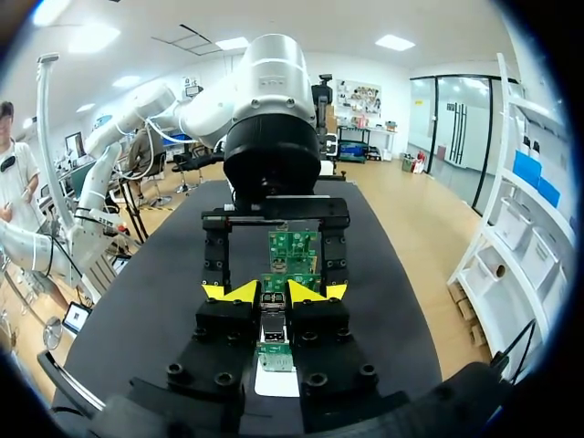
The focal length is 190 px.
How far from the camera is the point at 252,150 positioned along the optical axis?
105 mm

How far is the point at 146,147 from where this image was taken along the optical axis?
187.4 cm

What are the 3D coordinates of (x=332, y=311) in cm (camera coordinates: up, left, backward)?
(-4.3, -2.2, -7.3)

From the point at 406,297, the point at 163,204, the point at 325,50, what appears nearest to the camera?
the point at 406,297

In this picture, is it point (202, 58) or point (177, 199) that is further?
point (202, 58)

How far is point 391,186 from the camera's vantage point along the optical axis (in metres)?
2.60

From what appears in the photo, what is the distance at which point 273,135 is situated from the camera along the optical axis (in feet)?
0.34

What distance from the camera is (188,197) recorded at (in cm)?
71.4

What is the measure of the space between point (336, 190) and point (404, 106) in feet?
15.00

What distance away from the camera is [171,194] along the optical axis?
104.84 inches

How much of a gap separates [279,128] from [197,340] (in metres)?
0.12

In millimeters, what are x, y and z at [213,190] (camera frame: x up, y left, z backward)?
(94, 278, -761)

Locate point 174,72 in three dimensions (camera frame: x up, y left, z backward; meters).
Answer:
(3.509, 2.634, -3.298)

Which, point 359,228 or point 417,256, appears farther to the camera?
point 417,256

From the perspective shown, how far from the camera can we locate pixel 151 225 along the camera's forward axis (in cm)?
192.4

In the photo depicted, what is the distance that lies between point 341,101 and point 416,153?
2174 millimetres

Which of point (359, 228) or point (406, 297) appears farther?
point (359, 228)

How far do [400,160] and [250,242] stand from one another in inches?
193.15

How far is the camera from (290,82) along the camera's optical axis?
16.7cm

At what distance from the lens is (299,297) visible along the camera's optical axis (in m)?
0.09

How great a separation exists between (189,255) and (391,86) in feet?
16.32

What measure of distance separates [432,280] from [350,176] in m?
2.20

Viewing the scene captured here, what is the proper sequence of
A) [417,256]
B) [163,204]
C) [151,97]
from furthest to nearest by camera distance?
[163,204], [417,256], [151,97]
